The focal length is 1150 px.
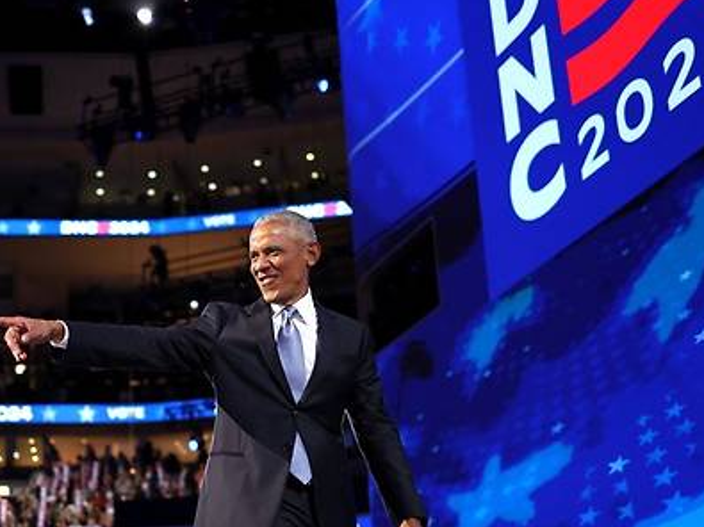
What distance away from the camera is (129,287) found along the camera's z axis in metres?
34.0

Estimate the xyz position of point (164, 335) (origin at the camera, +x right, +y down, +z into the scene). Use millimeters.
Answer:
(-537, 207, 3277)

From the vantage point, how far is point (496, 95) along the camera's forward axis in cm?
555

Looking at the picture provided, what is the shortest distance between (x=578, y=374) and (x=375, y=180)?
7.06ft

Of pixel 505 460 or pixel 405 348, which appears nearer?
pixel 505 460

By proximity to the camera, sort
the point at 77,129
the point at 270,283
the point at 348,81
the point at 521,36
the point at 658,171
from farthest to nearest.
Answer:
the point at 77,129
the point at 348,81
the point at 521,36
the point at 658,171
the point at 270,283

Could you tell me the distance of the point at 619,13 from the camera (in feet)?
15.9

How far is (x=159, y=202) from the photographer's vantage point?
108ft

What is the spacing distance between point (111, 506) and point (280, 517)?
23188mm

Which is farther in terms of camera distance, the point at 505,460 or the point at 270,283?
the point at 505,460

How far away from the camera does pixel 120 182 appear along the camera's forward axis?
33.1 meters

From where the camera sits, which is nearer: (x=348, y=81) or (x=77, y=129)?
(x=348, y=81)

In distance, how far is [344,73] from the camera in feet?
22.8

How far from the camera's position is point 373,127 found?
658 centimetres

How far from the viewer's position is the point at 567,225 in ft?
16.5

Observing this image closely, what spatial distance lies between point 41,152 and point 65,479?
418 inches

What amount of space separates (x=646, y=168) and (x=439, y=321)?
62.6 inches

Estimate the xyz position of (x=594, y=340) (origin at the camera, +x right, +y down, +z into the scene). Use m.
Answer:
(0.97, 0.31, 4.69)

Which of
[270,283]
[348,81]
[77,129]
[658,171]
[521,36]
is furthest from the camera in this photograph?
[77,129]

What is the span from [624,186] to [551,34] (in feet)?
3.04

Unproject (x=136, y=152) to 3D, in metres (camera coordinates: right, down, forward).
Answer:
(-6.07, -3.14, 32.15)

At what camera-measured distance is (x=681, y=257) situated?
4.34 metres

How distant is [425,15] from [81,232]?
2488cm
